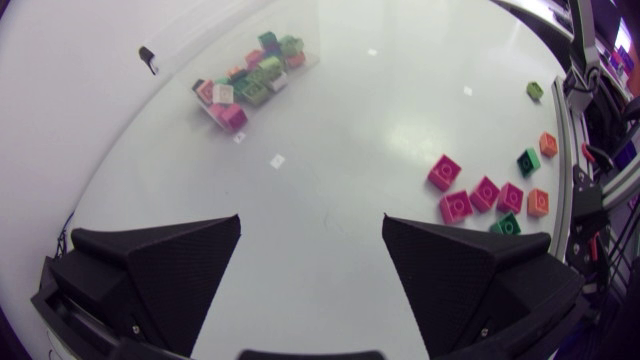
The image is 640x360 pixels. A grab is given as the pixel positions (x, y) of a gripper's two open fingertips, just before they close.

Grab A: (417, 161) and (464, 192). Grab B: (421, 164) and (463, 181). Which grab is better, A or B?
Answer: B

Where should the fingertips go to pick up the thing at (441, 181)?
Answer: [[427, 165], [457, 186]]

